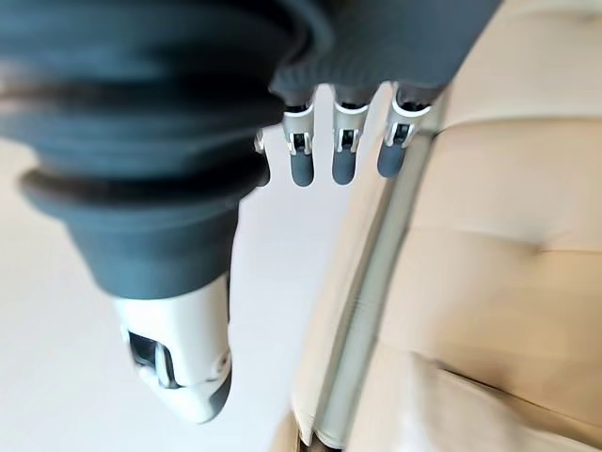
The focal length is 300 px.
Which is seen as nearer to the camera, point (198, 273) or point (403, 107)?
point (198, 273)

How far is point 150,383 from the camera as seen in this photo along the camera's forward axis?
0.322 feet

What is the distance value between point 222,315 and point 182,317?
0.016m

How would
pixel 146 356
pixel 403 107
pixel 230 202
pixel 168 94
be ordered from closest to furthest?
pixel 168 94 < pixel 230 202 < pixel 146 356 < pixel 403 107

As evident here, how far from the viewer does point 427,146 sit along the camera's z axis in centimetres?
56.6

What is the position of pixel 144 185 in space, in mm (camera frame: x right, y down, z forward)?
(-26, -10, 54)

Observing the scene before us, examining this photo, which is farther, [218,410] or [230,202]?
[218,410]

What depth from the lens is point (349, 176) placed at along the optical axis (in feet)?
0.644

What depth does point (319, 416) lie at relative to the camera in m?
0.492

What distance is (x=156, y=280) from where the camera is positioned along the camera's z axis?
0.064m

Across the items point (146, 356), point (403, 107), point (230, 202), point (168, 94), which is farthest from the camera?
point (403, 107)

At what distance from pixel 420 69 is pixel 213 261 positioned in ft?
0.208

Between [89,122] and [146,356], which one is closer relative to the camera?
[89,122]

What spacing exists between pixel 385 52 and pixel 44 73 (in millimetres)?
58

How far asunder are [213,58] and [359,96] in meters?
0.086

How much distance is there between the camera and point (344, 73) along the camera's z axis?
0.066 m

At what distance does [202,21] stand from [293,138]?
146mm

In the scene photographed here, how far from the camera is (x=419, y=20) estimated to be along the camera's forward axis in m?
0.051

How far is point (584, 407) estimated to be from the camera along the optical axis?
32.0 centimetres

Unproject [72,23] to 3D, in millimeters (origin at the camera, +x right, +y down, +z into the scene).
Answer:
(-25, -25, 34)

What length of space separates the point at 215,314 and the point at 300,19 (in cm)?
7.6

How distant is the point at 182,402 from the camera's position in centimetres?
10.1

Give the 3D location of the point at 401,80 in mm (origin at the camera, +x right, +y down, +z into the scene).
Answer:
(26, -36, 68)
